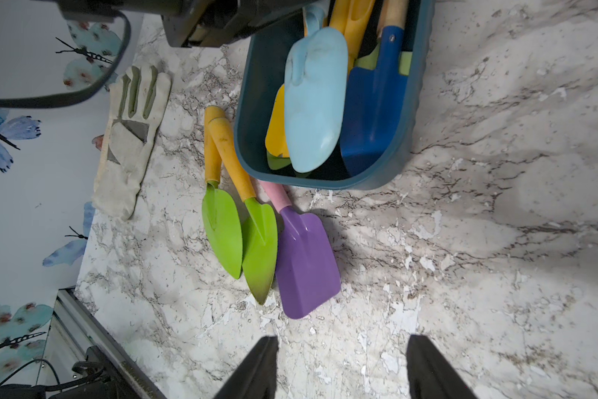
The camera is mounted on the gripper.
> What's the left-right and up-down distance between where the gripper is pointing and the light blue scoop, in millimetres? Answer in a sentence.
I'd say 14 millimeters to the left and 89 millimeters up.
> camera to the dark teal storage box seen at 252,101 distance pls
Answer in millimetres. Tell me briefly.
About 246 millimeters from the camera.
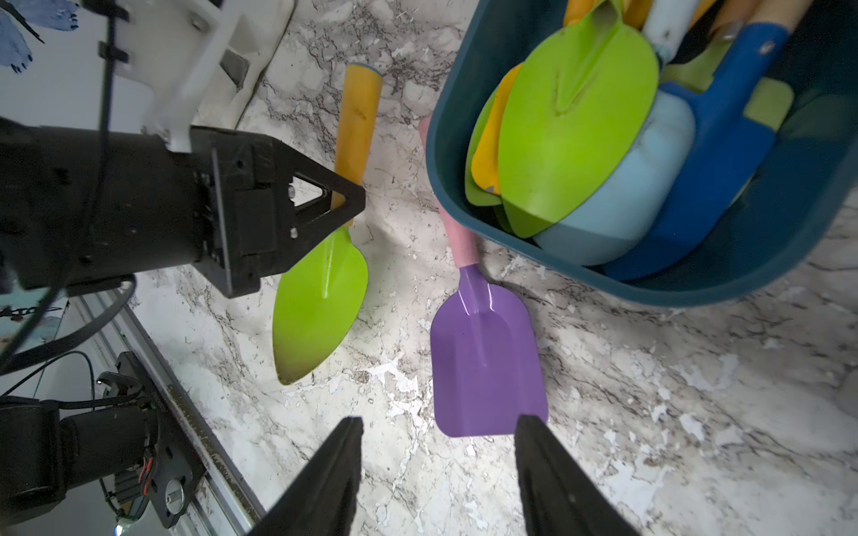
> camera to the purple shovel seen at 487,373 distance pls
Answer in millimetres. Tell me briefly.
About 196 millimeters from the camera.
